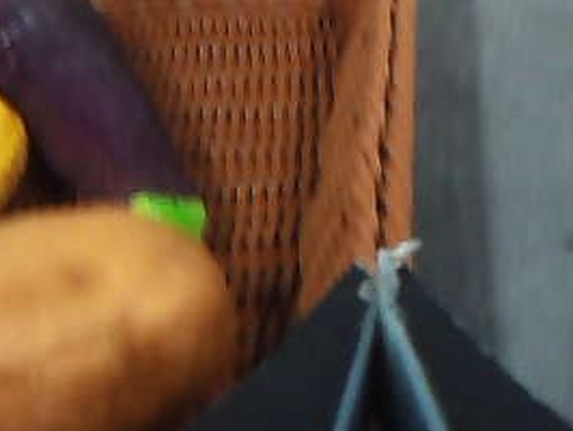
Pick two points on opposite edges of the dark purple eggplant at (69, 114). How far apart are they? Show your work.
Actual size ≈ 3.9 cm
Edge pixels: (30, 141), (135, 69)
Size in the image = √((135 - 30)² + (141 - 69)²) = 127 px
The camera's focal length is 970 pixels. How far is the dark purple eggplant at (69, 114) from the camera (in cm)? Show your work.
Distance from the camera = focal length · actual size / size in the image = 970 · 3.9 / 127 = 29.8 cm
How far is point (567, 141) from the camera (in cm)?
33.7
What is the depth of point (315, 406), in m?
0.09
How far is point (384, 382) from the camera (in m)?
0.11
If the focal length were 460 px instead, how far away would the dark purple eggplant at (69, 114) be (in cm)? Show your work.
Distance from the camera = focal length · actual size / size in the image = 460 · 3.9 / 127 = 14.1 cm
